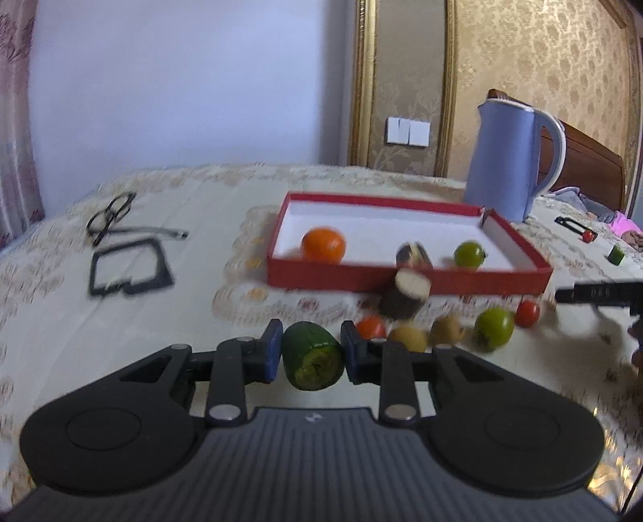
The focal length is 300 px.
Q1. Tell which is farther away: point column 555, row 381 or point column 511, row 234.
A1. Point column 511, row 234

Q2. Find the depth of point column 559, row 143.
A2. 378 millimetres

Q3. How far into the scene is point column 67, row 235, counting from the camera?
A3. 343 millimetres

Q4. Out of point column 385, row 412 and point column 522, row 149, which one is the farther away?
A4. Point column 522, row 149

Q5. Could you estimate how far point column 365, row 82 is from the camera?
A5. 826 millimetres

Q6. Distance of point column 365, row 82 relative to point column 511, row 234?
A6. 709 millimetres

